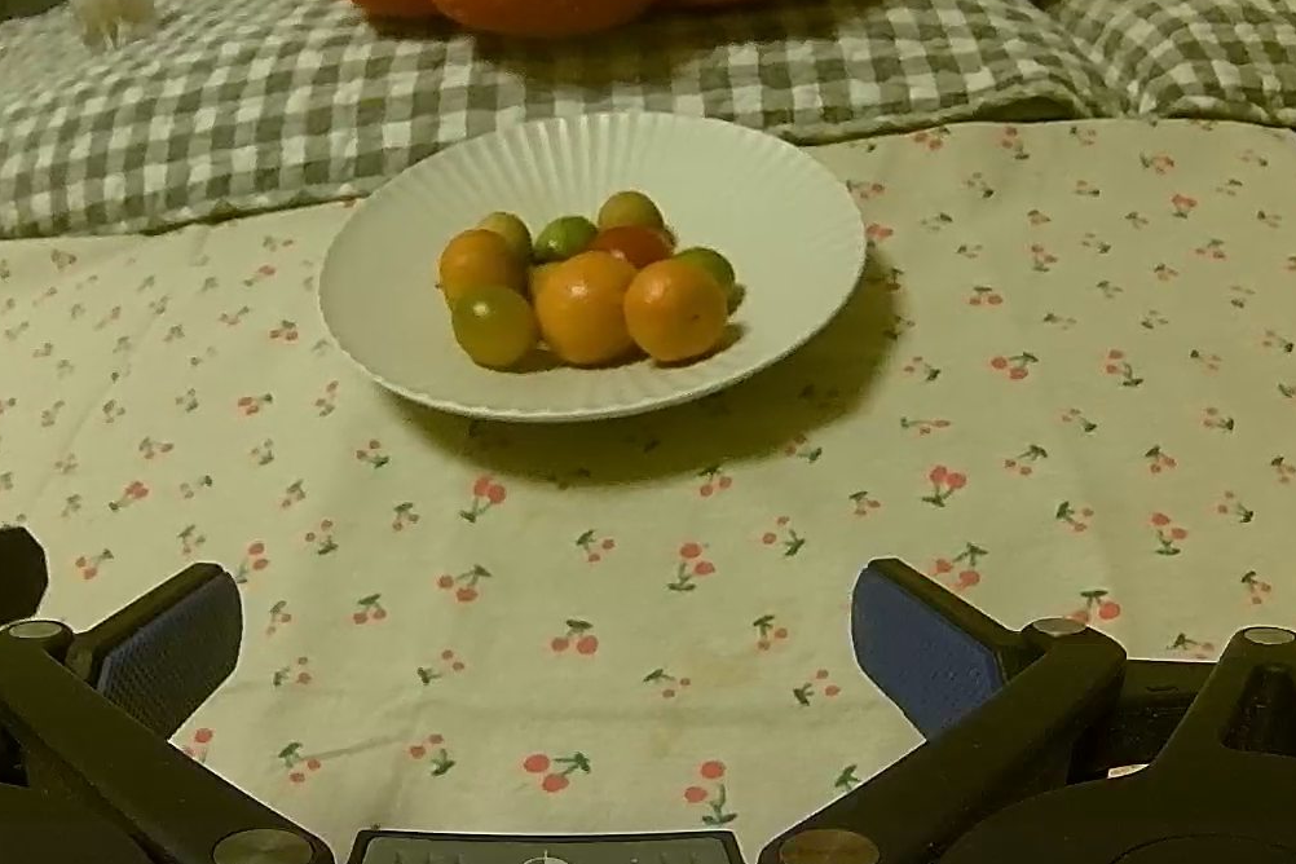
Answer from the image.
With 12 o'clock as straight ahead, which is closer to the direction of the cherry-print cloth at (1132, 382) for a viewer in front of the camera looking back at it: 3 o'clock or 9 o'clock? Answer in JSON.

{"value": "9 o'clock"}

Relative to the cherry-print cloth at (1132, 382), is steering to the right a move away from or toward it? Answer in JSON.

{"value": "toward"}

